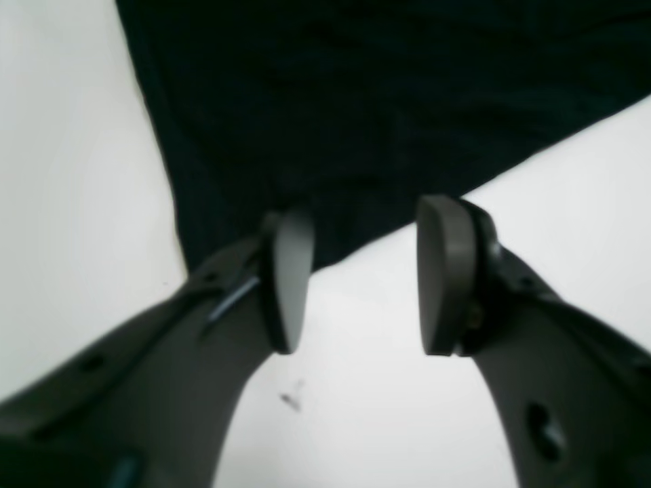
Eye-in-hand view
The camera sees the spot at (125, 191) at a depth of 31.1 cm.
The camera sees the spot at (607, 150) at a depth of 16.5 cm.
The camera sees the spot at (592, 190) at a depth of 16.4 cm.
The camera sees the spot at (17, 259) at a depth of 35.8 cm.
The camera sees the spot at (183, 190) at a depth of 27.9 cm.
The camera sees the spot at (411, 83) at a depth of 22.0 cm.
